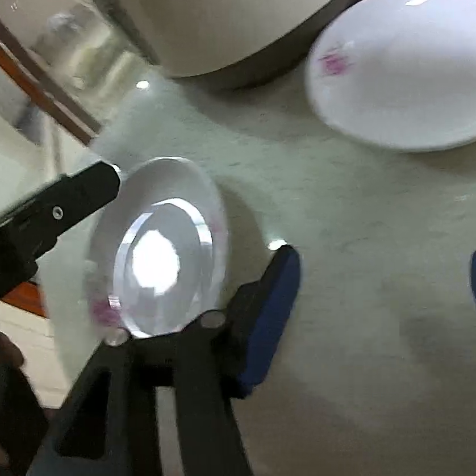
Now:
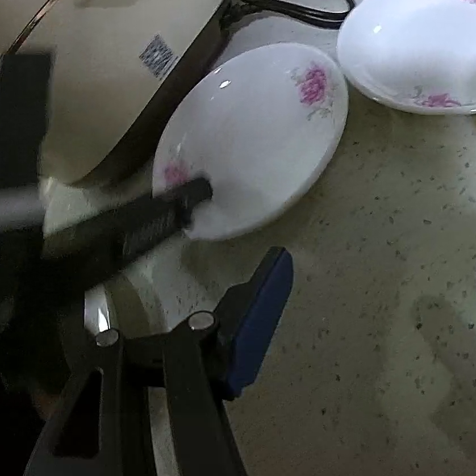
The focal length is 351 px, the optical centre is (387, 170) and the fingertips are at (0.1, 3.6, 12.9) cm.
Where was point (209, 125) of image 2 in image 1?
[389, 34]
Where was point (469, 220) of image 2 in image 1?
out of view
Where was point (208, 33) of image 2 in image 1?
out of view
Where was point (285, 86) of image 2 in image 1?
out of view
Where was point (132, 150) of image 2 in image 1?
[276, 58]
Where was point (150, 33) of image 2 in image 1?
out of view
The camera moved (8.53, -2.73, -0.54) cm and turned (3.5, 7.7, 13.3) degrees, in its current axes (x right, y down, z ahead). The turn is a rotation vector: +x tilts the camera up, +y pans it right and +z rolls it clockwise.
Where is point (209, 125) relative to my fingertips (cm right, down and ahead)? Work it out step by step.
In image 1: (389, 34)
Lens distortion: too large to triangulate
Depth ≈ 24.1 cm
Right of the camera ≈ -13.6 cm
Down from the camera ≈ -3.4 cm
From the fingertips = (right, down, depth) - fingertips = (-13.6, -3.4, 24.1) - (0.1, 3.6, 12.9) = (-13.7, -7.0, 11.2) cm
Between the fingers? no
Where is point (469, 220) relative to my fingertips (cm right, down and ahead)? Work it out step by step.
In image 1: out of view, so can't triangulate
Depth ≈ 18.4 cm
Right of the camera = (x - centre x) · depth / focal length = (469 - 387) · 18.4 / 351 = 4.3 cm
Down from the camera = (y - centre y) · depth / focal length = (220 - 170) · 18.4 / 351 = 2.6 cm
From the fingertips = (right, down, depth) - fingertips = (4.3, 2.6, 18.4) - (0.1, 3.6, 12.9) = (4.2, -1.0, 5.5) cm
Between the fingers? no
